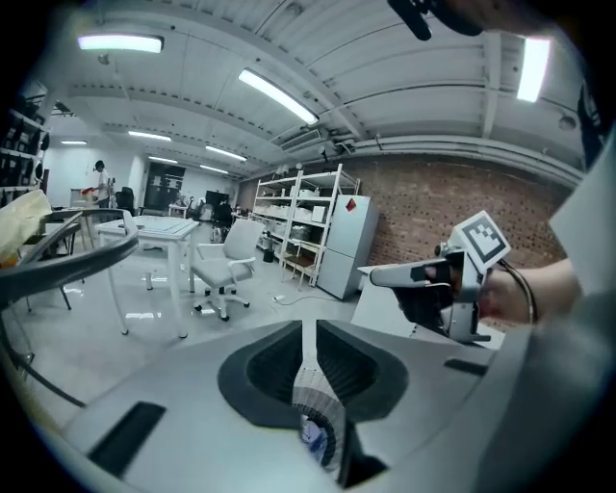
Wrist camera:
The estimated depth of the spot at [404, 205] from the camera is 1.98 metres.
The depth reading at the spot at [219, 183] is 4.94 metres.
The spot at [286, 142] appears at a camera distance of 3.05 metres.
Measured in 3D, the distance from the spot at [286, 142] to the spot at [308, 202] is 1.78 metres.
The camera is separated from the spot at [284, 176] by 3.39 metres.
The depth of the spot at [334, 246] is 2.16 metres.
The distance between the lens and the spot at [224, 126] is 2.54 metres.
